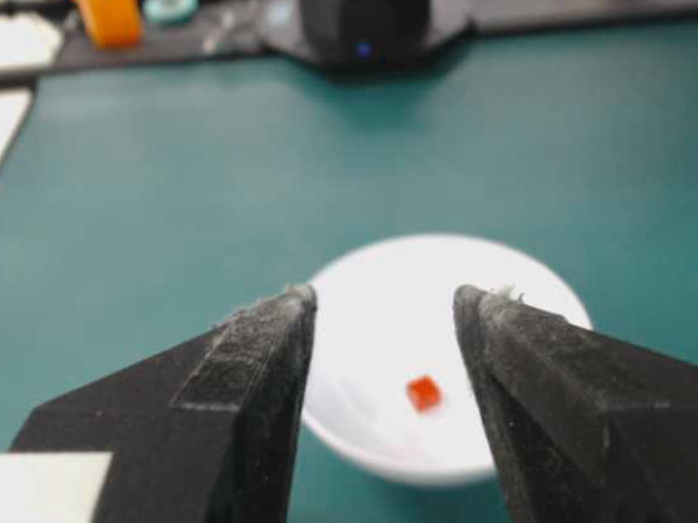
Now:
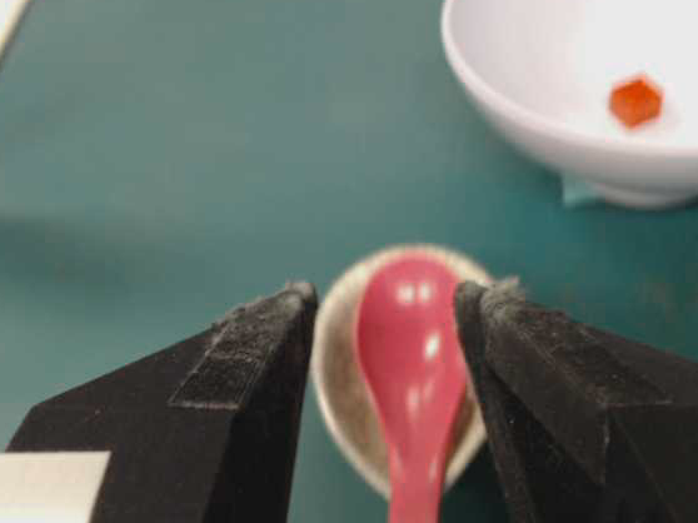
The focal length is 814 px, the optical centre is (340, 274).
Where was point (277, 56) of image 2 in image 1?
[170, 320]
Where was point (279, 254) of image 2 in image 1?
hidden
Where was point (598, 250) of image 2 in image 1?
[397, 515]
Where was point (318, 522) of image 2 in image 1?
out of view
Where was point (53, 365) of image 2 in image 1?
out of view
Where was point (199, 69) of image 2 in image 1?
[106, 328]
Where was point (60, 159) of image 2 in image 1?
out of view
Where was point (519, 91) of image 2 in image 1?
[346, 385]
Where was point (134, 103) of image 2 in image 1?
[51, 357]
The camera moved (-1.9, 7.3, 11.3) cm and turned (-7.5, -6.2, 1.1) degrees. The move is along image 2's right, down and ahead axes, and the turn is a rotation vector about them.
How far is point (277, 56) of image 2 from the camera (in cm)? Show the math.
Same point in image 1: (170, 320)
Lens distortion: small
Corrected for the turn = (170, 320) rotated by (7.5, 6.2, -1.1) degrees = (260, 216)
Parallax in y = 216 - 56 = 160 px
Pixels from centre = 216 - 274 = -58 px
Depth = (focal length * move down - pixels from centre * move ahead) / parallax = (814 * 7.3 - (-58) * 11.3) / 160 = (5942.2 - (-655.4)) / 160 = 6597.6 / 160 = 41.2 cm
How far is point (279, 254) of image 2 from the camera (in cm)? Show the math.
Same point in image 1: hidden, so can't triangulate
Estimated depth ~ 32.3 cm
